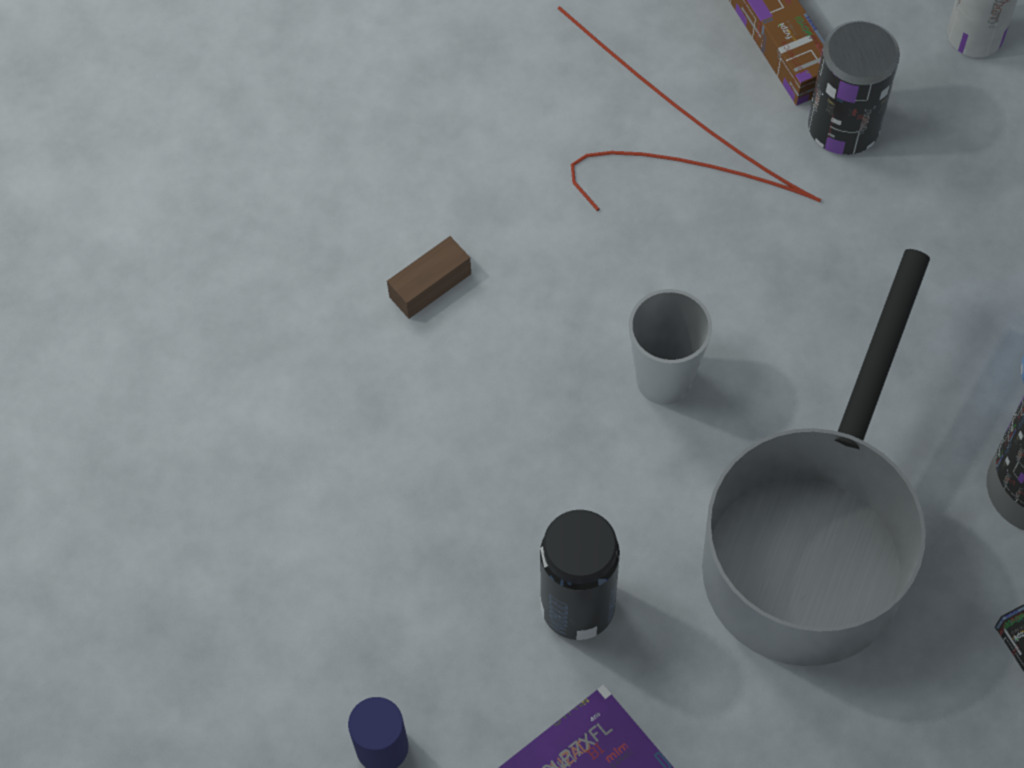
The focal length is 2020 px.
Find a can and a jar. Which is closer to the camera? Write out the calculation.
Can: at (853, 87), depth ≈ 173.4 cm
Jar: at (579, 574), depth ≈ 151.3 cm
Comparison: 151.3 < 173.4
Closer to the camera: jar
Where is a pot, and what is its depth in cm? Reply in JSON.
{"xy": [819, 522], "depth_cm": 167.8}
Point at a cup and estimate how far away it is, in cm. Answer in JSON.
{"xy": [668, 337], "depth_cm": 172.1}
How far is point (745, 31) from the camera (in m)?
1.90
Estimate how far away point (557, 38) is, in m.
1.90
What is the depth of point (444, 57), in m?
1.89
